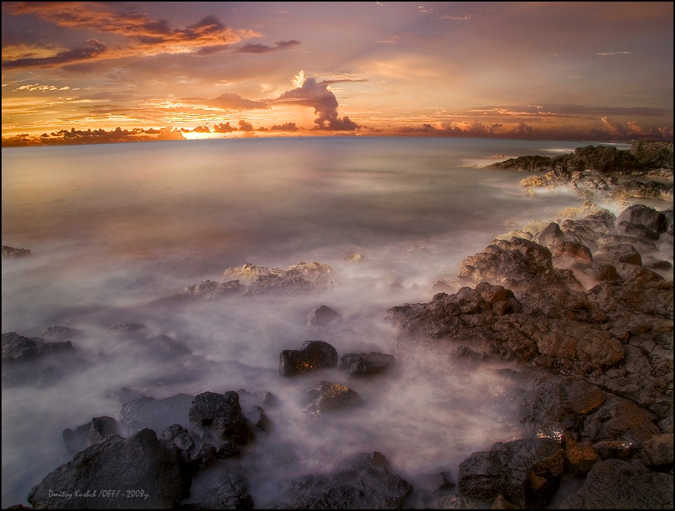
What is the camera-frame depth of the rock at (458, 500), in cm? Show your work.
Edge pixels: (437, 508), (478, 507)
Actual size parallel to the image plane ≈ 32.4 cm
Apparent size = √((478 − 437)² + (508 − 507)²) = 41 px
Focal length ≈ 360 px
Distance = focal length × actual size / apparent size = 360 × 32.4 / 41 = 284.5 cm
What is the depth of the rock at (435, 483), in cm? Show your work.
Edge pixels: (419, 486), (452, 478)
Actual size parallel to the image plane ≈ 30.1 cm
Apparent size = √((452 − 419)² + (486 − 478)²) = 34 px
Distance = focal length × actual size / apparent size = 360 × 30.1 / 34 = 318.7 cm
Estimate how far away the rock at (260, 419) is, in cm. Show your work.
Edge pixels: (250, 409), (268, 431)
Actual size parallel to the image plane ≈ 30.5 cm
Apparent size = √((268 − 250)² + (431 − 409)²) = 28 px
Distance = focal length × actual size / apparent size = 360 × 30.5 / 28 = 392.1 cm
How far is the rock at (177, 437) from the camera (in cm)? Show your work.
Edge pixels: (164, 429), (193, 445)
Actual size parallel to the image plane ≈ 33.1 cm
Apparent size = √((193 − 164)² + (445 − 429)²) = 33 px
Distance = focal length × actual size / apparent size = 360 × 33.1 / 33 = 361.1 cm
